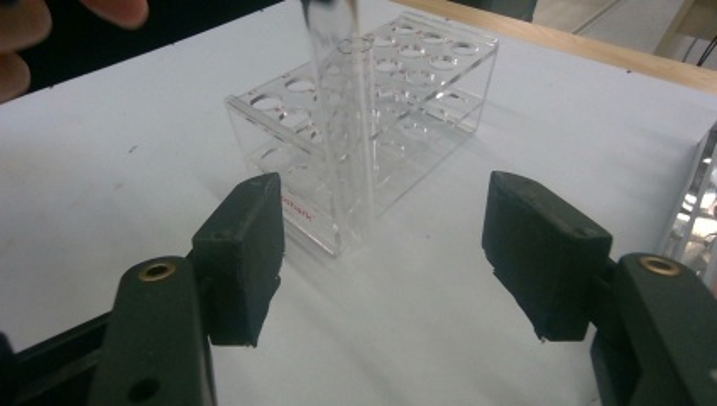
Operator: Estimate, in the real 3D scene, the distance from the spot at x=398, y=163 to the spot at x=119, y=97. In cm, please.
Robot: ~27.2 cm.
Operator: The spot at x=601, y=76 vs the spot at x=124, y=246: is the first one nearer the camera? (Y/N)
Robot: N.
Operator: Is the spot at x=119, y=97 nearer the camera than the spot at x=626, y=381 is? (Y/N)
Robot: N.
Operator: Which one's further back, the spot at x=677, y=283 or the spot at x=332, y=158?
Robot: The spot at x=332, y=158.
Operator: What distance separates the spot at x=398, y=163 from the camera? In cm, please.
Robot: ~24.1 cm.
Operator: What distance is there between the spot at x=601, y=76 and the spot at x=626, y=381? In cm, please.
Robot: ~36.2 cm.
